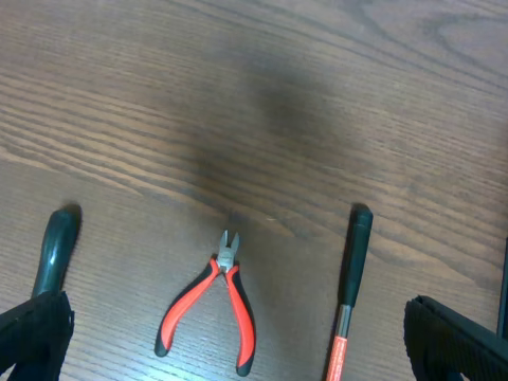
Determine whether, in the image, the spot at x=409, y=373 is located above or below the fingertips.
below

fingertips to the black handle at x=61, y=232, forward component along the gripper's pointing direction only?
roughly 15 cm

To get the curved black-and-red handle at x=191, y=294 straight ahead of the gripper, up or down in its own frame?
down

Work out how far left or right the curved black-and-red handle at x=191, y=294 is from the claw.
left by 4 cm

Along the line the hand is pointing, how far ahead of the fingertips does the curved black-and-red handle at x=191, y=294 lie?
roughly 13 cm

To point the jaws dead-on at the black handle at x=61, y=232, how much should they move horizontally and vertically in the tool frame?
left by 14 cm, down by 7 cm

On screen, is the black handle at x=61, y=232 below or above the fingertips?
above

